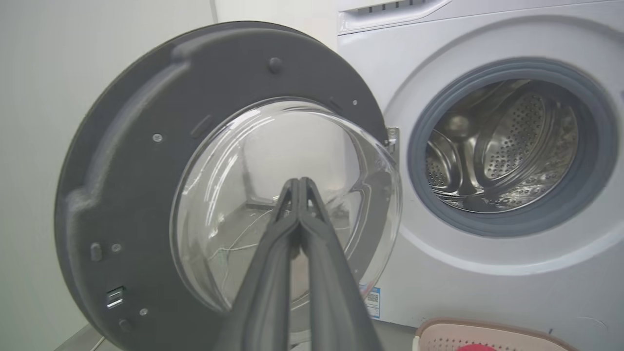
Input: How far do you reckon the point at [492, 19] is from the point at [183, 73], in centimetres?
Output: 46.0 cm
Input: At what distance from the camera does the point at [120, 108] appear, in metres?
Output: 0.195 m
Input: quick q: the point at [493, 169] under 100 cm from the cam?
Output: yes
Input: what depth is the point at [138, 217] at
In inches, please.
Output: 8.2 in
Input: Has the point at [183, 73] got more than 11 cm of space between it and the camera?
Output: yes
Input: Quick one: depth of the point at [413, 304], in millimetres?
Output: 581 mm
